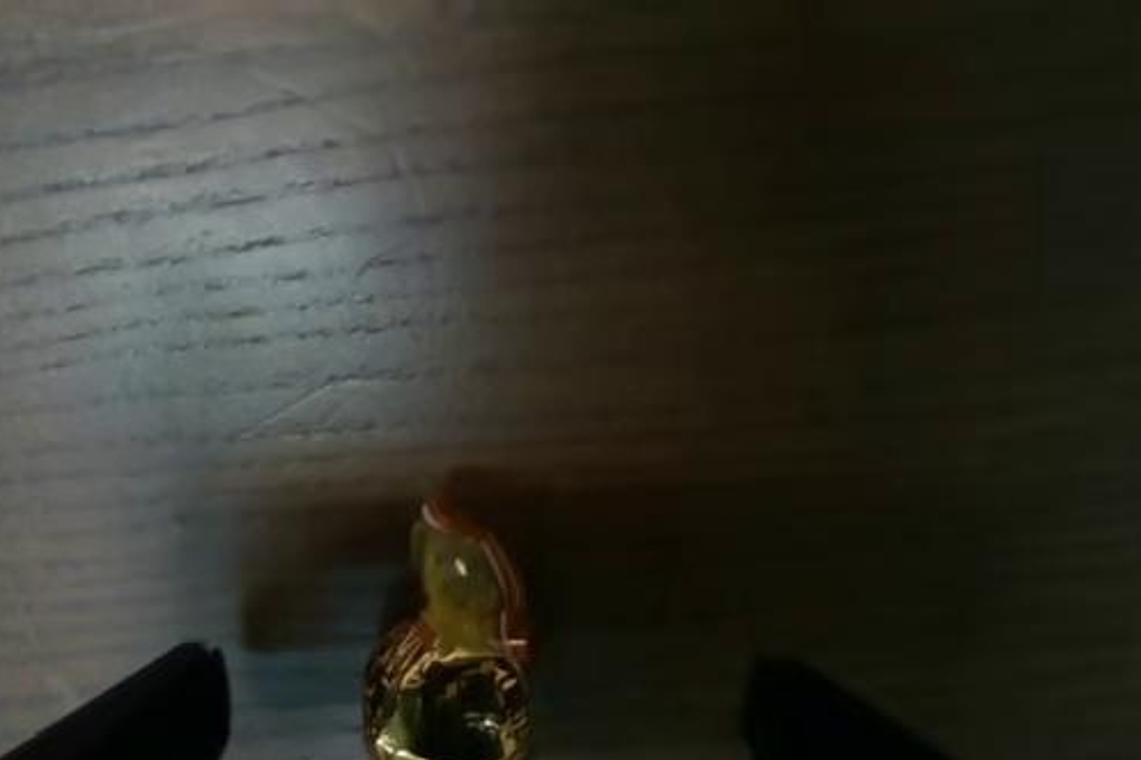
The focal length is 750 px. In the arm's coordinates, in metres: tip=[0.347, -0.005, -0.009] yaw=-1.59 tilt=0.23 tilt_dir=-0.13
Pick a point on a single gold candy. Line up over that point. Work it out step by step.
Single gold candy: at (448, 692)
Where the gripper would land: (496, 651)
Gap right in the image ~ -0.006 m
Gap up in the image ~ 0.001 m
Image right, in the arm's axes = (cos(yaw), sin(yaw)) = (cos(-1.59), sin(-1.59)) = (-0.019, -1.000)
Image up, in the arm's axes = (-sin(yaw), cos(yaw)) = (1.000, -0.019)
Move = gap right * image right + gap up * image up = -0.006 * (-0.019, -1.000) + 0.001 * (1.000, -0.019) = (0.001, 0.006) m
New position = tip + move = (0.347, -0.005) + (0.001, 0.006) = (0.348, 0.001) m
Length of the move = sqrt(0.001**2 + 0.006**2) = 0.006 m
Lined up to begin with (within 0.02 m)? 0.006 < 0.02, so yes
